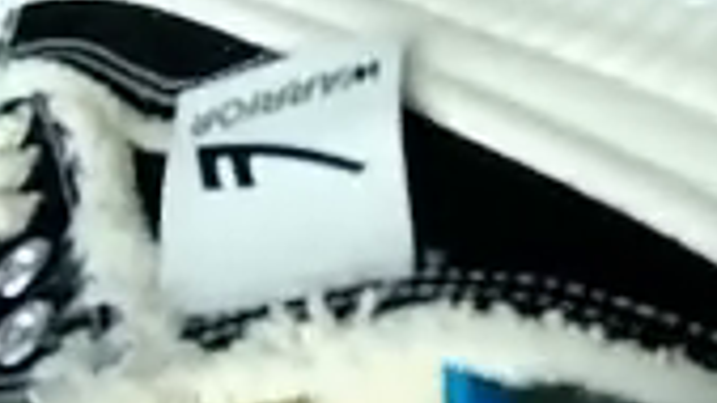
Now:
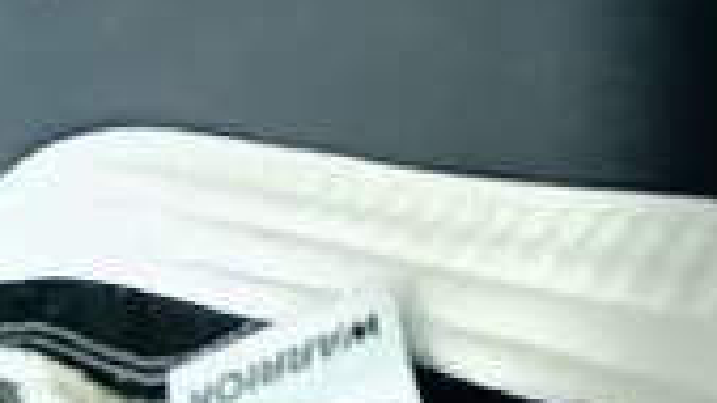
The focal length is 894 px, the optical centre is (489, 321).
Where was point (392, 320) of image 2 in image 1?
[394, 66]
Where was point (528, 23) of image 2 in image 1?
out of view
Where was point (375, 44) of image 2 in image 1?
out of view
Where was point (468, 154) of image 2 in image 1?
out of view
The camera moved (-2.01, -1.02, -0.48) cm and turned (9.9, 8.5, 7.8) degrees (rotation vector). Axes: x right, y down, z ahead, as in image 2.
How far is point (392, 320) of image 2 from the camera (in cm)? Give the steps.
Match in image 1: (394, 66)
Lens distortion: too large to triangulate
Estimated depth ≈ 11.6 cm
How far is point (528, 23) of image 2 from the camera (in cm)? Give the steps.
Match in image 1: out of view, so can't triangulate
Estimated depth ≈ 10.8 cm
